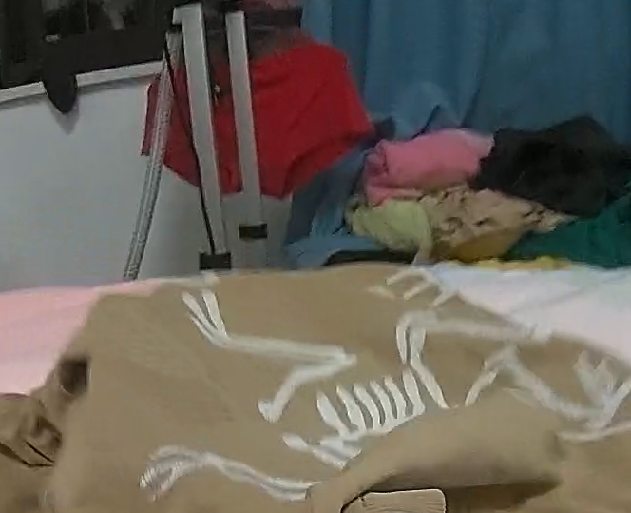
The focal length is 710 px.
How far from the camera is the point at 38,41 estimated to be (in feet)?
5.237

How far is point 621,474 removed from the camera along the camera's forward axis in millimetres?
223

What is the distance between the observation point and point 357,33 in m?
1.409

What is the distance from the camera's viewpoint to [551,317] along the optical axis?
1.481 feet

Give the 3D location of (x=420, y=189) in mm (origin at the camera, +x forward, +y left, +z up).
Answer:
(1287, -190, 124)

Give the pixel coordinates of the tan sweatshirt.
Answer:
(401, 439)

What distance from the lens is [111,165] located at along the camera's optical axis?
1.556m

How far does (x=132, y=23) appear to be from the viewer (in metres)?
1.600

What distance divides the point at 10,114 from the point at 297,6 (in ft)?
2.302

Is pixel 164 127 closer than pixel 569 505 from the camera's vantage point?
No

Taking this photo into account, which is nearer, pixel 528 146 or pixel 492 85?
pixel 528 146

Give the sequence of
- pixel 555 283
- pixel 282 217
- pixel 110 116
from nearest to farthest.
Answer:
1. pixel 555 283
2. pixel 282 217
3. pixel 110 116

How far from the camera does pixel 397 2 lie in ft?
4.578

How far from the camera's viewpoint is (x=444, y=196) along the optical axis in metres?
1.267

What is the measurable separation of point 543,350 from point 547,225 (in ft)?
2.921

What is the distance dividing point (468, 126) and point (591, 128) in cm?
26.8

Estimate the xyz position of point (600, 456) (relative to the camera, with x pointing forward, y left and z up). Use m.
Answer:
(0.233, -0.103, -0.069)

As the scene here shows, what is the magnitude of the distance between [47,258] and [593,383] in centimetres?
151.7
